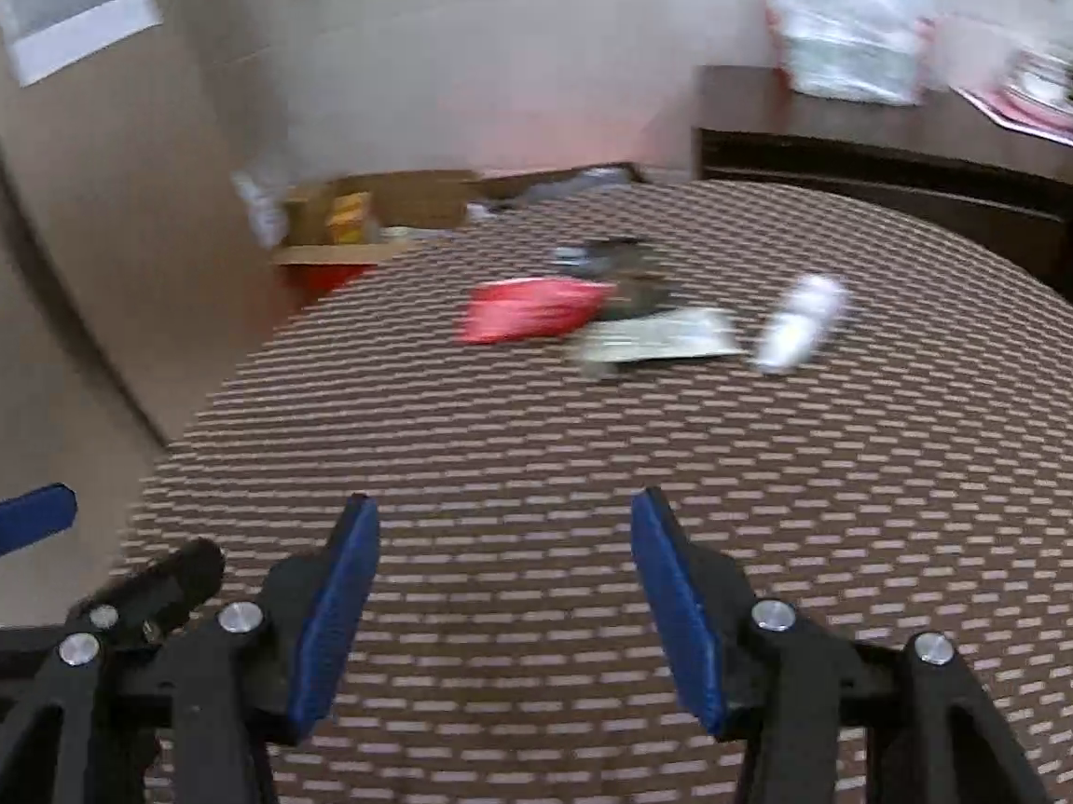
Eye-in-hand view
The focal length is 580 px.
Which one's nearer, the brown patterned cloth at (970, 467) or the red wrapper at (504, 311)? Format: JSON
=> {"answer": "brown patterned cloth"}
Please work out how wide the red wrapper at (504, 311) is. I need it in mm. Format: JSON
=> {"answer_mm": 31}
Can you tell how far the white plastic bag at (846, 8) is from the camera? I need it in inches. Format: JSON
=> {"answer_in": 24.3}
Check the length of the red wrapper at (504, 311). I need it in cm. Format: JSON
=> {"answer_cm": 7.5}
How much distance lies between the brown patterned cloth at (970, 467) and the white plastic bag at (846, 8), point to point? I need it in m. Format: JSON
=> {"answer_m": 0.775}
